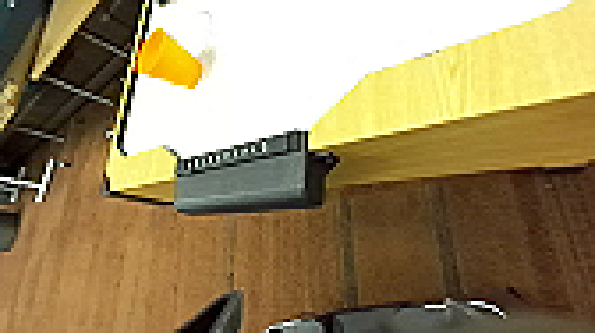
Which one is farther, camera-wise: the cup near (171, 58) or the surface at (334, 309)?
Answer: The surface at (334, 309)
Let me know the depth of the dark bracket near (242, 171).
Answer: 34.7 cm
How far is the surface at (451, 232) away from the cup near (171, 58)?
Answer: 84.4 cm
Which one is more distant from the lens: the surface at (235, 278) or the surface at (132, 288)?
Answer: The surface at (132, 288)
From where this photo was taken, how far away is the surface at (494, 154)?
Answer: 26.4 cm
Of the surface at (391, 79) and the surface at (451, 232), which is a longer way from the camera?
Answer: The surface at (451, 232)
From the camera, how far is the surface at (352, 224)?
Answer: 111.5 cm
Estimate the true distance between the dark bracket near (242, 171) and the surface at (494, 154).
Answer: 23.7 cm
